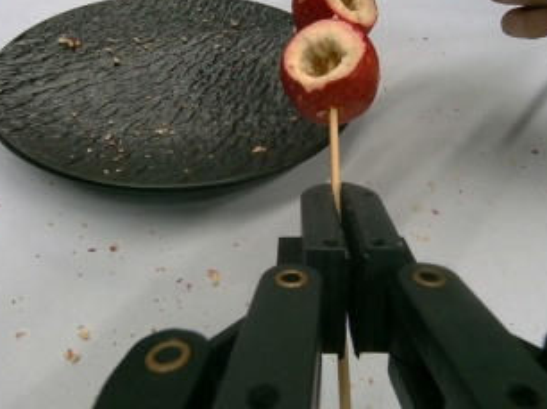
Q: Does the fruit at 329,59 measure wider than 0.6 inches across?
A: yes
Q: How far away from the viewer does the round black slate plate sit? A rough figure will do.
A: 9 inches
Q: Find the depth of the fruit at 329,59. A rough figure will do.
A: 4 inches
